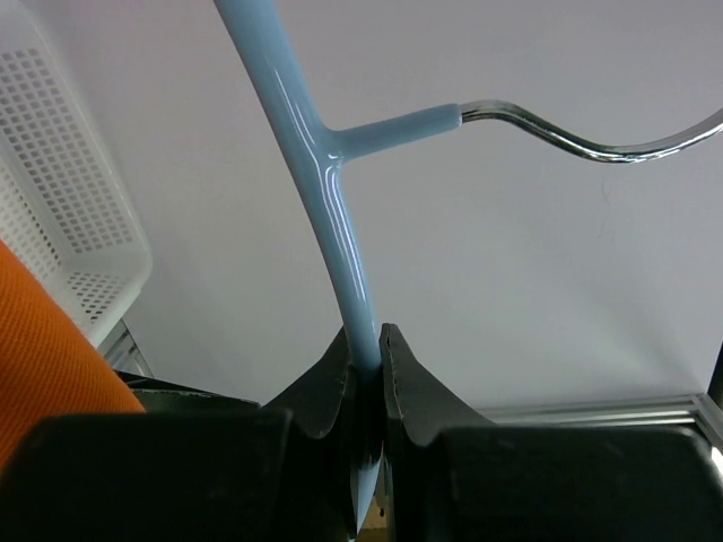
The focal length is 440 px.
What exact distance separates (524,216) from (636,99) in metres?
0.18

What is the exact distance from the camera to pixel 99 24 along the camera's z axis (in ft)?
1.62

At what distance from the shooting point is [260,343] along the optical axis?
71.9 cm

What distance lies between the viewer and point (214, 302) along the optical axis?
68.2cm

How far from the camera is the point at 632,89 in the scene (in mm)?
488

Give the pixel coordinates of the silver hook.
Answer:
(588,146)

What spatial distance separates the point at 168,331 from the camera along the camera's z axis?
0.72 m

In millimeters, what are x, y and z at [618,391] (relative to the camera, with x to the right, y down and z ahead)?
(412, 196, 716)

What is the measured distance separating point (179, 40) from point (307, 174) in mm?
531

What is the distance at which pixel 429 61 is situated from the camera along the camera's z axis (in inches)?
19.32

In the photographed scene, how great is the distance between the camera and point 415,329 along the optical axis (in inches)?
26.87

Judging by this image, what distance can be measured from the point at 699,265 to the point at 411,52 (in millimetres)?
474

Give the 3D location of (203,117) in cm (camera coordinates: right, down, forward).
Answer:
(-20.1, -18.9, 53.9)

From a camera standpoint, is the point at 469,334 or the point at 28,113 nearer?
the point at 28,113

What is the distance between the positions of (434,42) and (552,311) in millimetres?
403

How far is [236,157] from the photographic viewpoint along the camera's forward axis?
56.2cm

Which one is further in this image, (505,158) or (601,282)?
(601,282)

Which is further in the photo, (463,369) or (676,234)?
(463,369)
